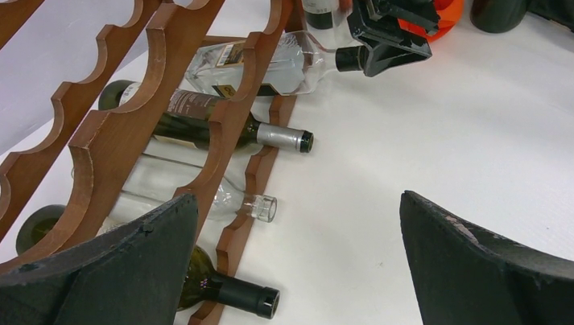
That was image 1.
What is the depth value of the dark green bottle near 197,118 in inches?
17.4
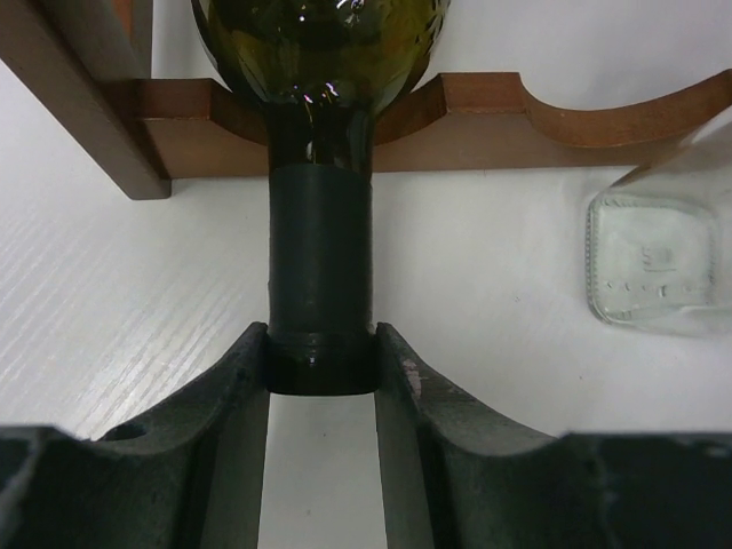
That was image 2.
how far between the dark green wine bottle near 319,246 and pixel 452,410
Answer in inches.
2.3
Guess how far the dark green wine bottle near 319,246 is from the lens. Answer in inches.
5.1
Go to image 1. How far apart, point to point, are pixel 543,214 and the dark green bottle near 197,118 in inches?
16.3
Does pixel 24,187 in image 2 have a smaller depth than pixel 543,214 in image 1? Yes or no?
Yes
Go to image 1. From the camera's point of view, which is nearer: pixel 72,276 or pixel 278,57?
pixel 72,276
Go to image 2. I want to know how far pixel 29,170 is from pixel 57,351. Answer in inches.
2.7
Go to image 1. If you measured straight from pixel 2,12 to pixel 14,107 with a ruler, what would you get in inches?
12.5
